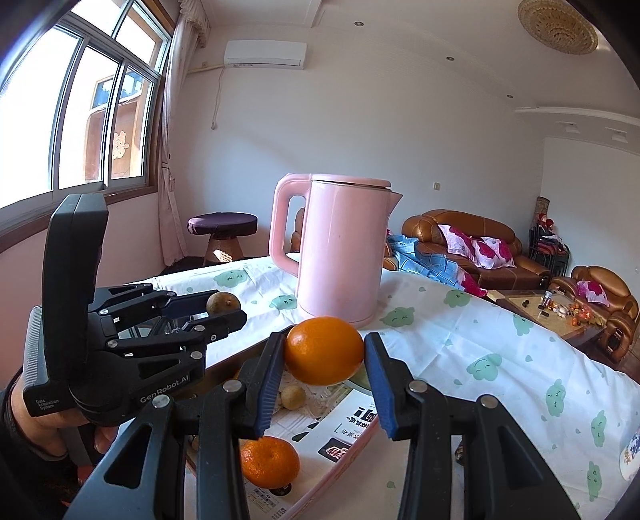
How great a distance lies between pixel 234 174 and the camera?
2140 millimetres

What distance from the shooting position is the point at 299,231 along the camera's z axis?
6.912 ft

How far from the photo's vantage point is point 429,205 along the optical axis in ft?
8.62

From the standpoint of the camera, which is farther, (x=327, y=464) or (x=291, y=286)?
(x=291, y=286)

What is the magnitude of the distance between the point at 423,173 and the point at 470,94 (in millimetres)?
1511

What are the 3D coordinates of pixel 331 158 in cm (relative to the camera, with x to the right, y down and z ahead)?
(8.5, -116.9, 226.3)

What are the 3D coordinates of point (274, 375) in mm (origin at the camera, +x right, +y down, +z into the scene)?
(-19, 40, 92)

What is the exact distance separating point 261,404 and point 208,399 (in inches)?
0.71

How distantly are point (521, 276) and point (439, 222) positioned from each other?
1.18 m

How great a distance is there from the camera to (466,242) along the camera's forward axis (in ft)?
7.11

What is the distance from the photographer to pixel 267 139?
2079 mm

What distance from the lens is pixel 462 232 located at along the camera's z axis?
96.33 inches

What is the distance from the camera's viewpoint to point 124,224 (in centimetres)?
130.1

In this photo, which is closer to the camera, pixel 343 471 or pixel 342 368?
pixel 342 368

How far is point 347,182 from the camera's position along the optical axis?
0.31 meters

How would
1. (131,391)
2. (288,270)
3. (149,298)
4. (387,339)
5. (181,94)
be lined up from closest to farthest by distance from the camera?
(131,391), (149,298), (387,339), (288,270), (181,94)

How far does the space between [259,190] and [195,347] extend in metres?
2.36

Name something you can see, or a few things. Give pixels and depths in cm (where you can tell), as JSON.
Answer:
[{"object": "patterned mug", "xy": [630, 456]}, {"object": "mandarin", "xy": [270, 462], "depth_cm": 13.8}, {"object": "pink-rimmed tray", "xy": [352, 444]}, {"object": "large orange", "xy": [323, 350], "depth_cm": 10.7}, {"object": "small tan fruit", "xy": [293, 397], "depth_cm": 22.1}]
